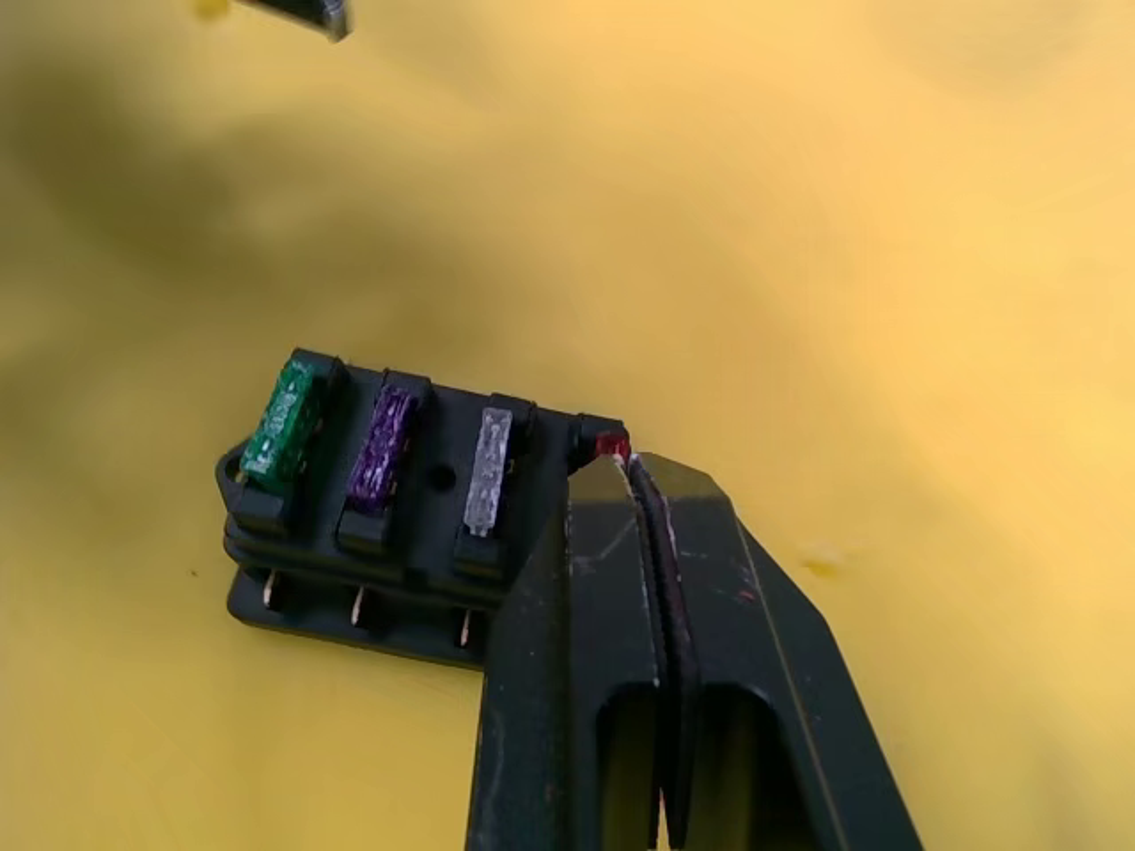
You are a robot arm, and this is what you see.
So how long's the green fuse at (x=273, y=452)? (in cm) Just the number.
2.2
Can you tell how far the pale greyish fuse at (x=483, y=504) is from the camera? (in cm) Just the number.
11.7
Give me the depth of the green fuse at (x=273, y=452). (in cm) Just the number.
11.5
